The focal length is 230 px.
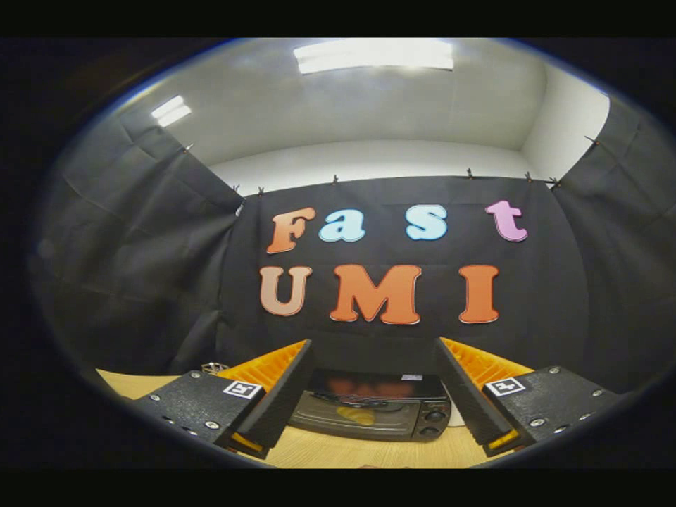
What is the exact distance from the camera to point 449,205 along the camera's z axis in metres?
0.990

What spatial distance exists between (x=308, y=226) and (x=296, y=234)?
3.14 inches

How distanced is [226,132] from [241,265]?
2.094 meters

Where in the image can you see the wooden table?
(355, 451)

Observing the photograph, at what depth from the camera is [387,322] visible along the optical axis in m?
0.871

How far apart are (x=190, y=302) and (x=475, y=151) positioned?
2929 millimetres

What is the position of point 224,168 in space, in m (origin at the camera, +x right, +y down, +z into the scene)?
(-1.557, -1.291, 2.631)

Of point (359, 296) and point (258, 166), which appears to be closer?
point (359, 296)

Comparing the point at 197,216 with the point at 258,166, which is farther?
the point at 258,166

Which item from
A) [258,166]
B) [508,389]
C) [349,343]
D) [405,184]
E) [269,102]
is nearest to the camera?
[508,389]

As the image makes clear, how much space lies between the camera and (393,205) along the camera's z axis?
1.067 m

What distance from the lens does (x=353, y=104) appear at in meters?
1.808

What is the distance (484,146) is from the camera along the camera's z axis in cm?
199.5

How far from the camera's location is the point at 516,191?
90.5 cm

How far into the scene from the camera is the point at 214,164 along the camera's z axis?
2646 mm

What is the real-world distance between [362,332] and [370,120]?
227.1 cm

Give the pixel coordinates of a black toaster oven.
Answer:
(372, 406)

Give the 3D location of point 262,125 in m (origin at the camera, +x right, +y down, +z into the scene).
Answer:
(-0.900, -1.602, 2.075)

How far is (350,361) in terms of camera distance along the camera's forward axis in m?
0.852
